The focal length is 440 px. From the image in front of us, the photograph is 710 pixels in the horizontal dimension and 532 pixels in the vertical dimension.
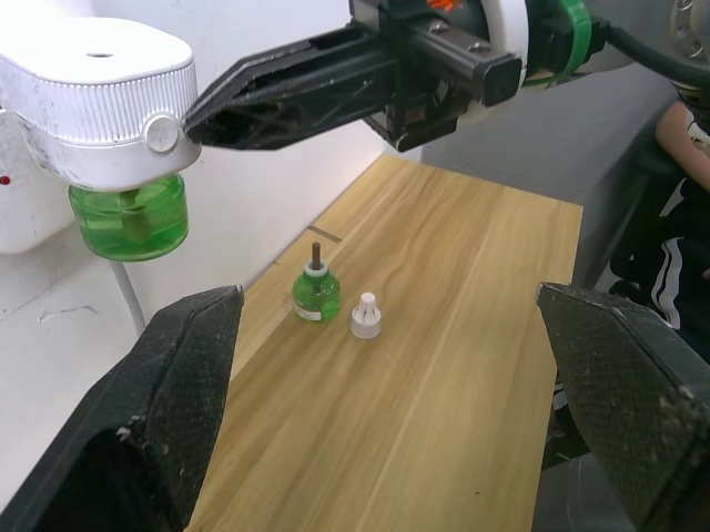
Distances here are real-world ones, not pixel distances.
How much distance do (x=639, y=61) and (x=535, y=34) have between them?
0.043 metres

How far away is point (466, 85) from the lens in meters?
0.133

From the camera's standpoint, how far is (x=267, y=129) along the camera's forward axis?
0.477ft

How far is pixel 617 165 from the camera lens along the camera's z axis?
872mm

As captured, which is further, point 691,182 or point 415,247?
point 691,182

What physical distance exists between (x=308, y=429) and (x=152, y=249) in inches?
8.63

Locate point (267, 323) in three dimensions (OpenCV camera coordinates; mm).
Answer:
(-81, 55, 419)

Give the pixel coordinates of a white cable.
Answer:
(128, 294)

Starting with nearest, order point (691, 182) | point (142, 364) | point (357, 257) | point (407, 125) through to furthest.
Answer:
point (142, 364), point (407, 125), point (357, 257), point (691, 182)

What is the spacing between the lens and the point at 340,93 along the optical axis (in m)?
0.146

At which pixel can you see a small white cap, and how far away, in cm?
[364, 315], 39.2 cm

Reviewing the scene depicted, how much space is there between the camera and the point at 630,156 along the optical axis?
0.863 metres

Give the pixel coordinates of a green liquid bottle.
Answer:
(130, 218)

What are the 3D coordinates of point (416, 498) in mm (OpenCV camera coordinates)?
(44, 162, 304)

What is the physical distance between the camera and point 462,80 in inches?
5.25

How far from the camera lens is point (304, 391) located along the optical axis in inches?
14.50

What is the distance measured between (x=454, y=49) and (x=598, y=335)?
98 millimetres

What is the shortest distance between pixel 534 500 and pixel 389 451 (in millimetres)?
104

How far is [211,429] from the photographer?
0.078m

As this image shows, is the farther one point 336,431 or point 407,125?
point 336,431
